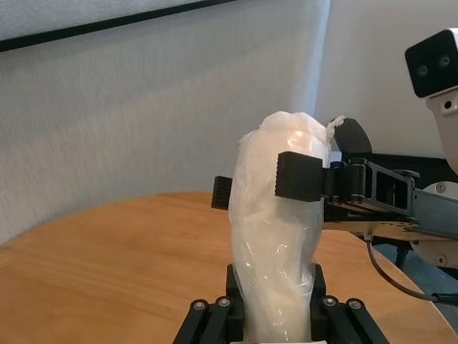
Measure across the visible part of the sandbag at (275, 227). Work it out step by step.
Real size ≈ 3.9 cm
Edges: (230, 222), (320, 232)
Apparent size = √((320 - 230)² + (232 - 222)²) = 91 px
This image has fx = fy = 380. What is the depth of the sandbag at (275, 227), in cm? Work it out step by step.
Depth = focal length × real size / apparent size = 380 × 3.9 / 91 = 16.3 cm
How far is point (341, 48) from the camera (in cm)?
116.2
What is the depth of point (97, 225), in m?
0.521
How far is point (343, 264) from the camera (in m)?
0.454
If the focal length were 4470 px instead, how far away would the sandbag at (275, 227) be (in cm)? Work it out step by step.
Depth = focal length × real size / apparent size = 4470 × 3.9 / 91 = 191.6 cm
